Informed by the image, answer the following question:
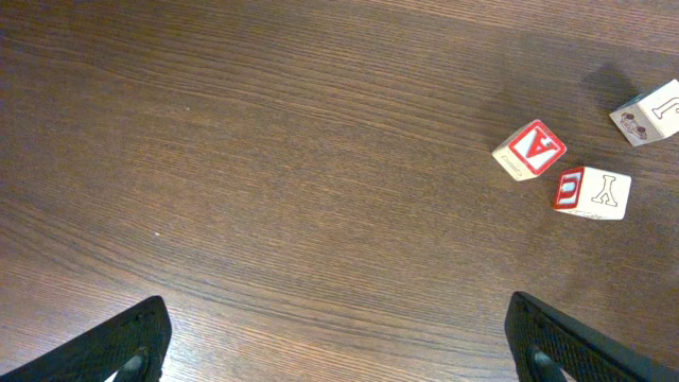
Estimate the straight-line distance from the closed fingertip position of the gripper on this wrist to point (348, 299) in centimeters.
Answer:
18.1

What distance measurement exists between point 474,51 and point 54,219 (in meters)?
0.38

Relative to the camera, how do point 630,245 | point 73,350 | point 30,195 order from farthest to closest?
point 30,195 > point 630,245 > point 73,350

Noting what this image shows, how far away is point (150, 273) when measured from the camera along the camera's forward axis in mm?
283

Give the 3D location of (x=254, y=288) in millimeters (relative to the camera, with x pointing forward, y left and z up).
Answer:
(275, 69, -77)

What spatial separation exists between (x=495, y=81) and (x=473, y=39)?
1.52 inches

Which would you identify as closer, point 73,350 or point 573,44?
point 73,350

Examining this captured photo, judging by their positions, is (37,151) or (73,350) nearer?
(73,350)

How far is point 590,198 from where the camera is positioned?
0.23 m

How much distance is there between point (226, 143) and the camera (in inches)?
11.28

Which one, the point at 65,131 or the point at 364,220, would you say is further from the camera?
the point at 65,131

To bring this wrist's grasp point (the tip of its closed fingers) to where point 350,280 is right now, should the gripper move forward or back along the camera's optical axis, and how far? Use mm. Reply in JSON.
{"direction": "forward", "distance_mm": 174}

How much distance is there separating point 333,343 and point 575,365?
22.1 centimetres

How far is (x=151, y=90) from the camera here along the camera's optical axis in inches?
11.64

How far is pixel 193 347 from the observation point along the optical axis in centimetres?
27.5

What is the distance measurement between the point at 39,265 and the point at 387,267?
294 millimetres

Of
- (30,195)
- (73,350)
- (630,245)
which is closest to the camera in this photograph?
(73,350)

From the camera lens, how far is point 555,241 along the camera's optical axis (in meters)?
0.26

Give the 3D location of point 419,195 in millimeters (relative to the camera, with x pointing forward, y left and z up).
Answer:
(271, -62, -3)

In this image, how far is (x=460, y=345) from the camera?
0.851 feet

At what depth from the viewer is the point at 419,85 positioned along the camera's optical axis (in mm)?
278

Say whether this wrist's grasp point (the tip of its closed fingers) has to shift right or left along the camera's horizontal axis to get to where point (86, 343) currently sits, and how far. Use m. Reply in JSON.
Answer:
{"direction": "left", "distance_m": 0.049}

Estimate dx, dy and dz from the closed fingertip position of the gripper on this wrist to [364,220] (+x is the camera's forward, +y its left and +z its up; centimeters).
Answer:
(17.7, -2.0, 1.2)

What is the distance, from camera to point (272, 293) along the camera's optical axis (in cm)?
27.4

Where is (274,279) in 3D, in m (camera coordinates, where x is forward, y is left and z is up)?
(0.274, 0.053, -0.070)

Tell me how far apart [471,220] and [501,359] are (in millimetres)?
106

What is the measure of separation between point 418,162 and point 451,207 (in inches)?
1.70
